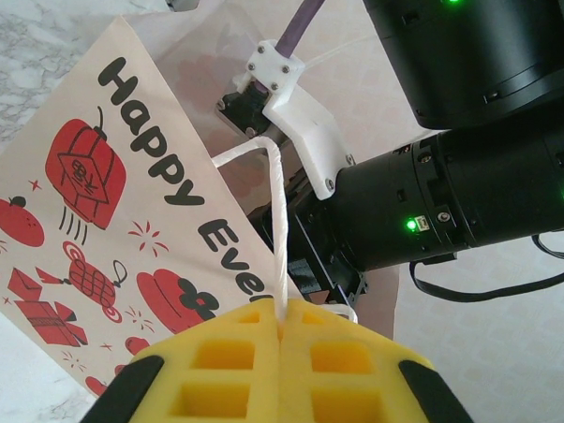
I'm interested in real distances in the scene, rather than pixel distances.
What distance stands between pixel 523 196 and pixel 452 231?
0.030m

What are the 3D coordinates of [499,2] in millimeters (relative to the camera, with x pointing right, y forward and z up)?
(65, 108, 62)

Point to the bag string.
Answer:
(279, 231)

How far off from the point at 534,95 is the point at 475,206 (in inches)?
1.82

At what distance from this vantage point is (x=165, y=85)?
14.0cm

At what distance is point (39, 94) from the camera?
0.382m

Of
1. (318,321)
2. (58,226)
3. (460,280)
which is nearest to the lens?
(318,321)

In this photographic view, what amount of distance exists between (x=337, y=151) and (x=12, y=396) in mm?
303

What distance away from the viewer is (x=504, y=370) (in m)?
0.615

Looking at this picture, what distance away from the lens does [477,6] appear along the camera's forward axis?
109 millimetres

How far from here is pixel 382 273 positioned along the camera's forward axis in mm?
264

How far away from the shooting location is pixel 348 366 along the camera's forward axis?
0.239 feet

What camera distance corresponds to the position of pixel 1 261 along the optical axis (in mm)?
253

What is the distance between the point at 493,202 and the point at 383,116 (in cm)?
46.8

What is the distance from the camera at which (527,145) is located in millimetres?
134

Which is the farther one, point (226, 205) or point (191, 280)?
point (191, 280)

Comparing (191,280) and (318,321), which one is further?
(191,280)

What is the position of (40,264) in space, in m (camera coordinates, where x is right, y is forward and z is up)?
(-0.159, 0.239, -0.035)
